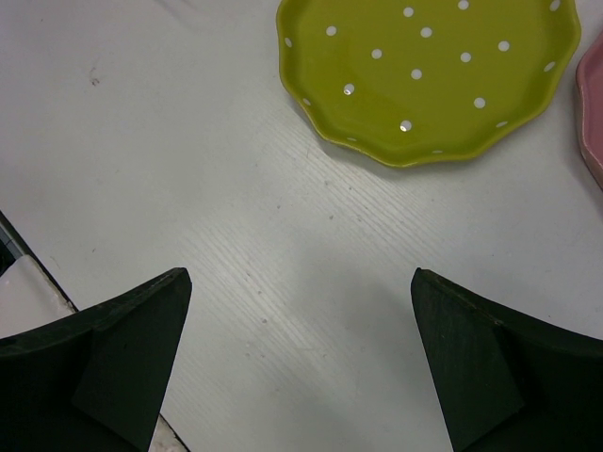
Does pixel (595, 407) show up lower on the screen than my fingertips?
Yes.
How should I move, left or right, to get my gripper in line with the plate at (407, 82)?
Confirmed: right.
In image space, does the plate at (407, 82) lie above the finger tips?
Yes.
